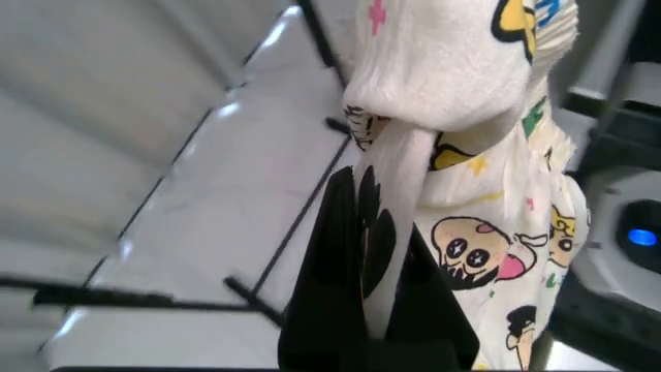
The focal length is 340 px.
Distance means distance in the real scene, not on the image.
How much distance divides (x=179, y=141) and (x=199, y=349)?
866mm

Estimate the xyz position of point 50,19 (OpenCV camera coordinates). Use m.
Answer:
(-0.783, -0.476, 0.923)

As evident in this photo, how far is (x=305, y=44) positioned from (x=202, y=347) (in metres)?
1.329

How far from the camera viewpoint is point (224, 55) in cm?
143.2

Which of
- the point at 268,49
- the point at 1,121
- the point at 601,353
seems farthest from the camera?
the point at 268,49

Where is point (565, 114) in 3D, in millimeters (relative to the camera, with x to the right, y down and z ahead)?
(771, -243, 1080)

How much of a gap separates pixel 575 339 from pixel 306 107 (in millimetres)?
1245

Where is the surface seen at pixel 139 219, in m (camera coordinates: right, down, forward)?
(-0.824, 0.135, 1.445)

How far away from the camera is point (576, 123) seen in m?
1.060

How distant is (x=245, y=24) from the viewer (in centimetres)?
145.9

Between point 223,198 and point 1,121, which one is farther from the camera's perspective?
point 223,198

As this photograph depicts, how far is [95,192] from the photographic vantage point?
4.150ft

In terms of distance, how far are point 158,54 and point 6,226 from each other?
74.9 centimetres

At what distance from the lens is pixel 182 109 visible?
55.65 inches

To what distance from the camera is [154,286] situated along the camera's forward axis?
1305 millimetres

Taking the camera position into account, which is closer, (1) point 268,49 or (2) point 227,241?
(2) point 227,241

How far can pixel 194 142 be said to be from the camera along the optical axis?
59.67 inches

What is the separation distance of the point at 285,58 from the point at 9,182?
1115mm

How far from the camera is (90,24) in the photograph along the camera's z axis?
1003 millimetres

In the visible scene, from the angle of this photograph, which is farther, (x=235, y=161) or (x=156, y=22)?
(x=235, y=161)

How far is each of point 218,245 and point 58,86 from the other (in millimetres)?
726

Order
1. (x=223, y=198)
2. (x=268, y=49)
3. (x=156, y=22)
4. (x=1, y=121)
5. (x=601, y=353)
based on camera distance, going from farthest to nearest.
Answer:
(x=268, y=49) → (x=223, y=198) → (x=156, y=22) → (x=1, y=121) → (x=601, y=353)

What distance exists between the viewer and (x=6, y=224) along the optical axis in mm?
1036
